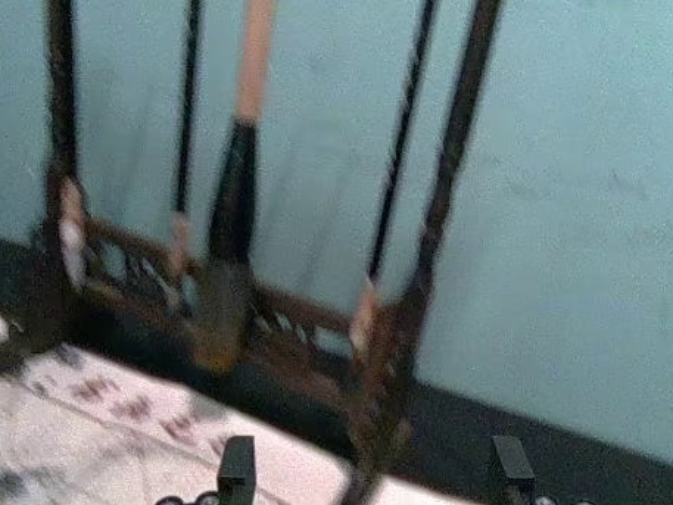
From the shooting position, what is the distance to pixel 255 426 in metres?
0.367

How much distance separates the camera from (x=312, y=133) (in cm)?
42.6

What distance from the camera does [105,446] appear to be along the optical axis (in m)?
0.334

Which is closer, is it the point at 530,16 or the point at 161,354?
the point at 530,16

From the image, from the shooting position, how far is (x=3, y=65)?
510 millimetres

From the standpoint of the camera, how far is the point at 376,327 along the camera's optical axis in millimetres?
295

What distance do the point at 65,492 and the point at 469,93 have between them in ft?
0.928

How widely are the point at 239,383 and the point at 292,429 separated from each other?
58 mm

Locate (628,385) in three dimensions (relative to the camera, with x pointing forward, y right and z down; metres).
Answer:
(0.391, 0.201, 0.091)

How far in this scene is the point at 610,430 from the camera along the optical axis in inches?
15.89

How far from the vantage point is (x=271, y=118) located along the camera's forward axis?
434 millimetres

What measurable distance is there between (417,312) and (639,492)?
210mm

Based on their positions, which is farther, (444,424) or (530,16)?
(444,424)

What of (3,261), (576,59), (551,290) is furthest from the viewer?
(3,261)

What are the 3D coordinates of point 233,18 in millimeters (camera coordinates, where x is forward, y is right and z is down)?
(423, -74, -168)

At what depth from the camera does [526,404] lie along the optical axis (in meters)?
0.419

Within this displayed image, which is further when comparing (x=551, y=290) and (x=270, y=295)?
(x=551, y=290)

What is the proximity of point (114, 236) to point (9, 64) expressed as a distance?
0.833 feet

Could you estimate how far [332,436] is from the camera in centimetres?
36.8

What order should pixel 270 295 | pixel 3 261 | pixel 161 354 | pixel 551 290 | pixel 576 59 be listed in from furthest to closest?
pixel 3 261, pixel 161 354, pixel 551 290, pixel 576 59, pixel 270 295

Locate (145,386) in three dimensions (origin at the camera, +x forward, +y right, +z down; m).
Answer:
(0.389, -0.129, 0.090)

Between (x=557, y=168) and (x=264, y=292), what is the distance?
203 millimetres

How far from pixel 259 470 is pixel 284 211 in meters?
0.198
